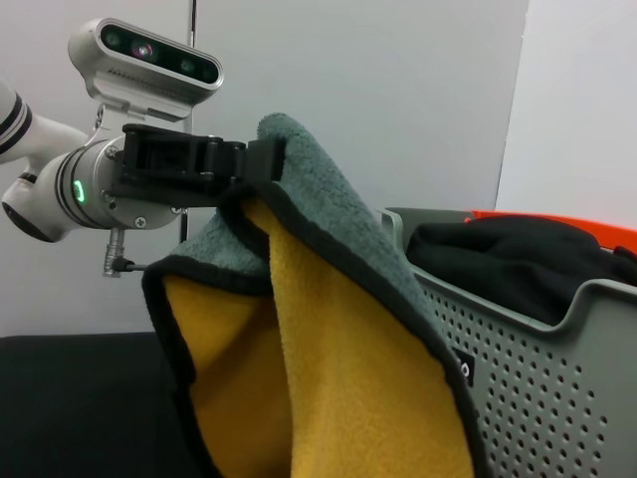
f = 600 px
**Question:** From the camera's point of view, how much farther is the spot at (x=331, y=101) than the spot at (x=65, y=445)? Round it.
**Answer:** Approx. 25 centimetres.

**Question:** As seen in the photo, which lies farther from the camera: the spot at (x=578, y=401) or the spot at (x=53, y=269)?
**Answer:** The spot at (x=53, y=269).

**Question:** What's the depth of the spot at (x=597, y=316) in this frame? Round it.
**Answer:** Approx. 33 centimetres.

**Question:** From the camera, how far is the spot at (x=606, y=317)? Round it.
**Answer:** Approx. 32 centimetres.

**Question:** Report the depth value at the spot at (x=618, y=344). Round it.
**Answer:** Approx. 32 centimetres.

